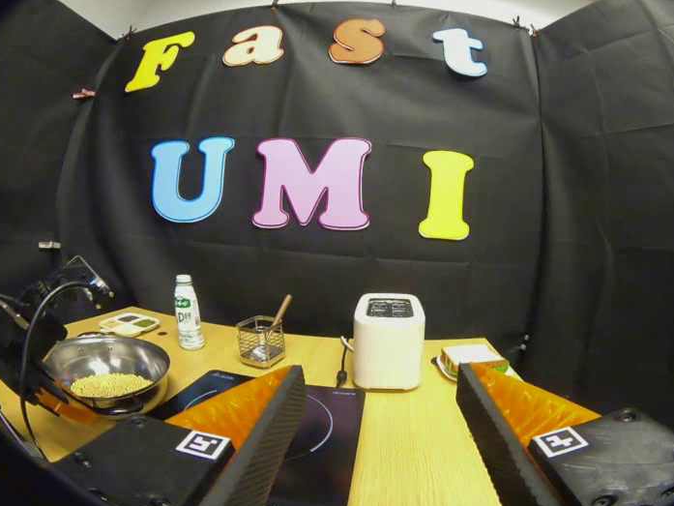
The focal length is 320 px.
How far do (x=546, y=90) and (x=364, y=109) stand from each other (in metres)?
0.728

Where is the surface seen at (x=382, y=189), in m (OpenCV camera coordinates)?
(0.140, -0.226, 0.946)

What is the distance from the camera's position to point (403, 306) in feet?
1.999

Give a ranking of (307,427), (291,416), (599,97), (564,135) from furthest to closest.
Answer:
(564,135) → (599,97) → (307,427) → (291,416)

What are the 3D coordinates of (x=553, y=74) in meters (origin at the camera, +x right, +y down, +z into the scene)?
(0.802, -0.772, 0.780)

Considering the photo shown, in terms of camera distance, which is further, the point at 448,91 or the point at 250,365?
the point at 448,91

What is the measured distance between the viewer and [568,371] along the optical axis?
2.478 ft

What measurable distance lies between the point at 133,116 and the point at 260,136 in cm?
57.4

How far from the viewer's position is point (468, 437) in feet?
1.149

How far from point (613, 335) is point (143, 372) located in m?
1.171

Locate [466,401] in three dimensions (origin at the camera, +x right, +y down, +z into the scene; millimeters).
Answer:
(54, 76, 115)

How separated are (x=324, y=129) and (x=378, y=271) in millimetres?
551

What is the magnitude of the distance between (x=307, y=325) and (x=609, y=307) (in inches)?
37.90

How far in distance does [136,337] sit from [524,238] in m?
1.275

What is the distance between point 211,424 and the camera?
0.090 m

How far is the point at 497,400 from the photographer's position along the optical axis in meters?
0.096

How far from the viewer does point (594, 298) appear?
2.304ft

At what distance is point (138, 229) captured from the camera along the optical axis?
967mm

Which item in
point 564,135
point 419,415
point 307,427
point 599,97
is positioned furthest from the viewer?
point 564,135

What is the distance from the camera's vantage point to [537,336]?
3.021 feet

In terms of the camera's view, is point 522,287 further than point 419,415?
Yes

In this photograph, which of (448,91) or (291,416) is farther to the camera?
(448,91)

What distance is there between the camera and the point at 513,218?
3.033 feet
